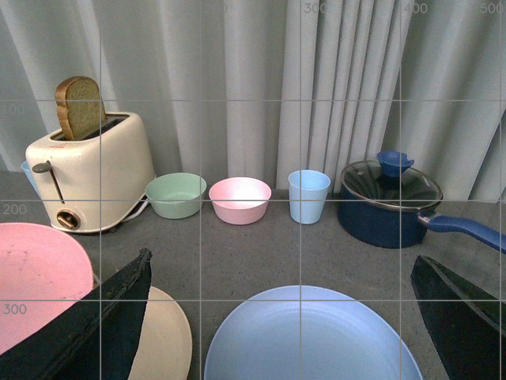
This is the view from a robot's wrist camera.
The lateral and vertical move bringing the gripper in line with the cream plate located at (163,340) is 11 centimetres to the left and 26 centimetres down.
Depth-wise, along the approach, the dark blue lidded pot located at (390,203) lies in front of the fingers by 35 centimetres.
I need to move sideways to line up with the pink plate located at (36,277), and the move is 24 centimetres to the left.
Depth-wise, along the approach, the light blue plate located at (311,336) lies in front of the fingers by 17 centimetres.
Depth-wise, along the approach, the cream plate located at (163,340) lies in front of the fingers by 15 centimetres.
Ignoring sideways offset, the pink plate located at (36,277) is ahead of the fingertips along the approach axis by 17 centimetres.
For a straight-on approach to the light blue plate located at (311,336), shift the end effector 6 centimetres to the right and 27 centimetres down.
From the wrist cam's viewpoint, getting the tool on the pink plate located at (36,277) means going down.
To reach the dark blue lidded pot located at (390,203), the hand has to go right.
